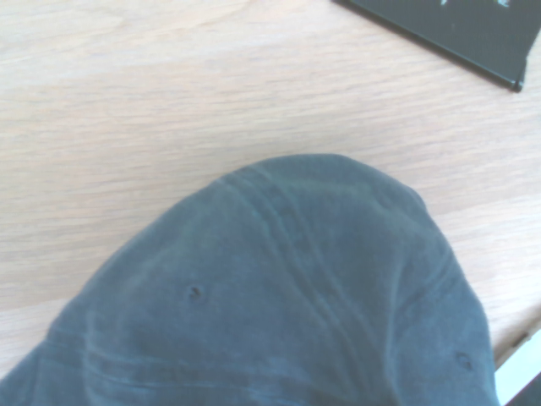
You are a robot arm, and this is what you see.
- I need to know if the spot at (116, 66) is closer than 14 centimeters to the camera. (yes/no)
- no
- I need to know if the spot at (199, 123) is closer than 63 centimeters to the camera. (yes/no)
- yes
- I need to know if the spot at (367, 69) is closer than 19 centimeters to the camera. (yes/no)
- no
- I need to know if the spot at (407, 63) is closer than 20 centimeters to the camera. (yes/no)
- no
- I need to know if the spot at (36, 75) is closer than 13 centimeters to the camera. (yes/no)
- no
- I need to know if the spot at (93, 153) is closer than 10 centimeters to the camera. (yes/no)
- no
